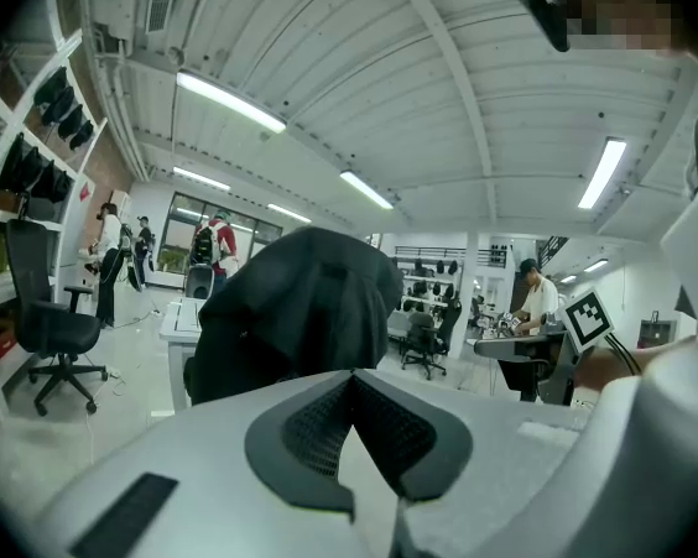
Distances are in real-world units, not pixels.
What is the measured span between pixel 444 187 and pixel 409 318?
85.84 inches

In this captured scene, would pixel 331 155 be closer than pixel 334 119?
No

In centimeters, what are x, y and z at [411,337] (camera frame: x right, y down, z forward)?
(98.1, 92.2, 280.3)

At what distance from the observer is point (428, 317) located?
9.790ft

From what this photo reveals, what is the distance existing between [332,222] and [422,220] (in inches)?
98.82

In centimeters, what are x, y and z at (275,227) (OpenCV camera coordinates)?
(-227.0, -159.7, 545.4)

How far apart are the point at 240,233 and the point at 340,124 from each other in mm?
4306

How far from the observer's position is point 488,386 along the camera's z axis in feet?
6.854

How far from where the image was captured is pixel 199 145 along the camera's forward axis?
2.424m

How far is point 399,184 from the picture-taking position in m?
3.039

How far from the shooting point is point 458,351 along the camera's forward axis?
3.452 metres

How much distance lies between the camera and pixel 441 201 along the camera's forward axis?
320.0cm

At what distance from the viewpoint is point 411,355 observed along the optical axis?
113.56 inches

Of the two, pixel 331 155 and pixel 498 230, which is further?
pixel 498 230

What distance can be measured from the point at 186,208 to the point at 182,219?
323mm

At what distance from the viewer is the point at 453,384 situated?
220.3 centimetres

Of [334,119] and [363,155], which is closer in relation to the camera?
[334,119]
